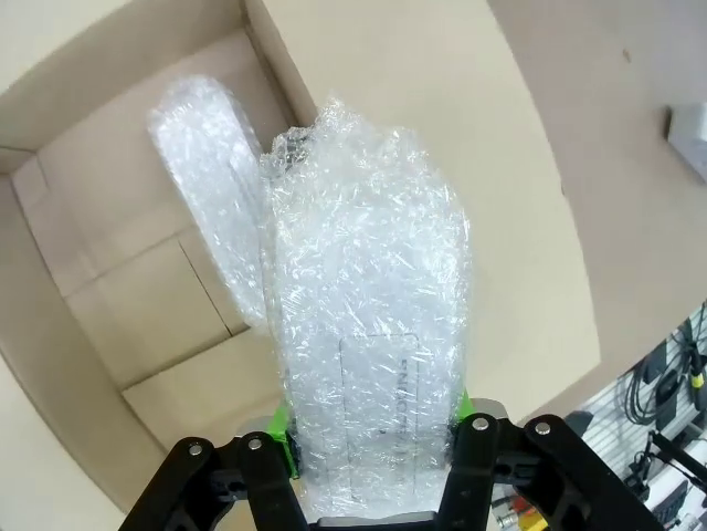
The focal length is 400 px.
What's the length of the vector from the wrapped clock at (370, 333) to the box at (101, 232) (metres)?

0.275 metres

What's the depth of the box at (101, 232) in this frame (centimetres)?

27.7 centimetres from the camera.

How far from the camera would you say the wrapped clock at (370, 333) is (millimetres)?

It's 100 millimetres away.

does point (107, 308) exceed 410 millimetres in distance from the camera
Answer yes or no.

No

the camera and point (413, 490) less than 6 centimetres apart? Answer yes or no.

No

